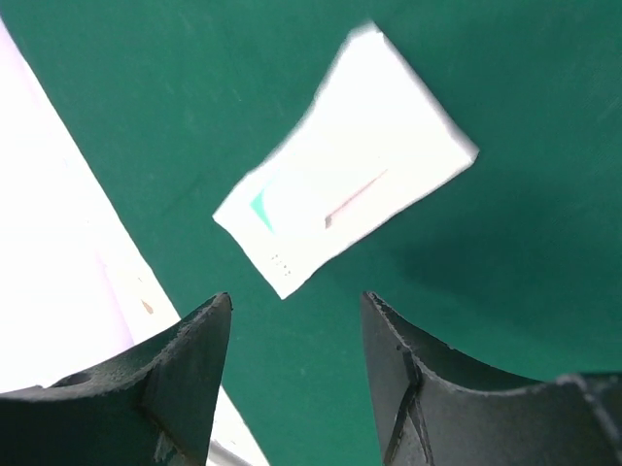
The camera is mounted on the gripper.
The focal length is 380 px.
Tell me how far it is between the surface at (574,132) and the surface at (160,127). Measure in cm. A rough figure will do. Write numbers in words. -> twenty centimetres
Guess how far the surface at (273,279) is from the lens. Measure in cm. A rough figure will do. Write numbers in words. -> twenty-one centimetres
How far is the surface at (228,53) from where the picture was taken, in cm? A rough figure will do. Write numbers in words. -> seventeen centimetres
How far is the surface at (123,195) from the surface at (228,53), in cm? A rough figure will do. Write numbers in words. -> fifteen centimetres
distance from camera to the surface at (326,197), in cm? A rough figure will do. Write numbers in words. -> sixteen centimetres
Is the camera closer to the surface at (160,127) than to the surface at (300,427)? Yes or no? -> yes
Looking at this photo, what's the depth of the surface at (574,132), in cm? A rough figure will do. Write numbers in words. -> eleven centimetres
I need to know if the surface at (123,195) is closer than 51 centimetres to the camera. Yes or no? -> yes
